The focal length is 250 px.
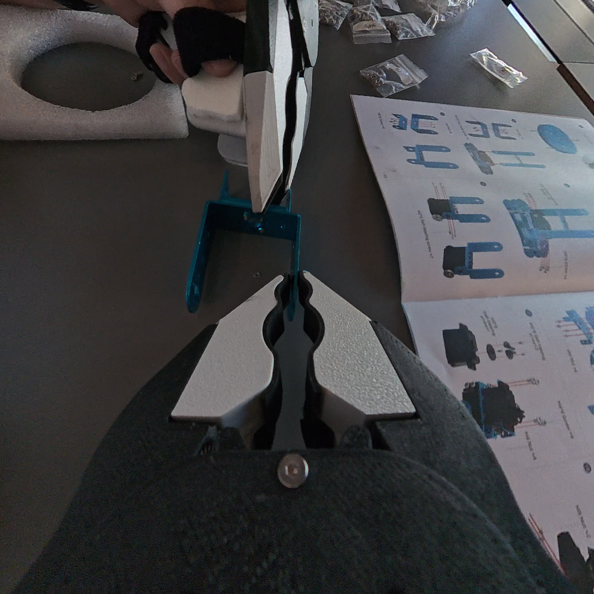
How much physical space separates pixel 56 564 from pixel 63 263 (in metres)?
0.153

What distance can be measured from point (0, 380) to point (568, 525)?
1.010 feet

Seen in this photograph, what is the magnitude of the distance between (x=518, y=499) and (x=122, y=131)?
0.336 m

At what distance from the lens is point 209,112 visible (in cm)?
13.7

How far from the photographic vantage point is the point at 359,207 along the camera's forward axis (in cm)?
19.2

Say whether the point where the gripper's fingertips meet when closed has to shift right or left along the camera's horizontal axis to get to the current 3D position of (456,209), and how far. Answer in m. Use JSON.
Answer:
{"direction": "right", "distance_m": 0.125}

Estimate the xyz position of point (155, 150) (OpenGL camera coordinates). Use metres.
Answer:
(-0.102, 0.106, -0.180)

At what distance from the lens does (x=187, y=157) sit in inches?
7.17

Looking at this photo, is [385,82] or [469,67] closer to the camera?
[385,82]

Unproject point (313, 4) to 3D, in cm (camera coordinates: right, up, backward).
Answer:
(1.1, 19.1, -16.3)

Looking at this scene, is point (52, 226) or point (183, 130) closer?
point (52, 226)

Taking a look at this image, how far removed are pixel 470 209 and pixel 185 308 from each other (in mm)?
219

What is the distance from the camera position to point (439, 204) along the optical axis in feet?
0.632

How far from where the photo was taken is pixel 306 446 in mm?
132

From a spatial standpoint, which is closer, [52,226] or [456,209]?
[52,226]

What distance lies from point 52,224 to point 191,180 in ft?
0.283

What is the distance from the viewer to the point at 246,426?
0.227 feet

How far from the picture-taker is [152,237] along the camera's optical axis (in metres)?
0.158

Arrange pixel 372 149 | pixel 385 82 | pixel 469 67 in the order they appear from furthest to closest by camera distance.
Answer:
pixel 469 67, pixel 385 82, pixel 372 149

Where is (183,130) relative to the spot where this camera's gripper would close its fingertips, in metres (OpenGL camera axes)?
(-0.082, 0.110, -0.031)

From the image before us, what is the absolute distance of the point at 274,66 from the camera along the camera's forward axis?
0.122m

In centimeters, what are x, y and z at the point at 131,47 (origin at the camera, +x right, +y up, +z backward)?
(-13.7, 20.6, -20.6)

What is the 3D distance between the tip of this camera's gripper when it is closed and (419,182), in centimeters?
13.6

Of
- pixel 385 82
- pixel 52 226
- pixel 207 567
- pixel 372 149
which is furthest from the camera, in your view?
pixel 385 82

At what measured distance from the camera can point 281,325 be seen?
4.33 inches

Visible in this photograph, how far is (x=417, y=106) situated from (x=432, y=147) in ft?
0.183

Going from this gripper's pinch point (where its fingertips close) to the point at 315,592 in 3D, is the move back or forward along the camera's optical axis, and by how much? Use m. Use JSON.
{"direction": "back", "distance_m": 0.116}
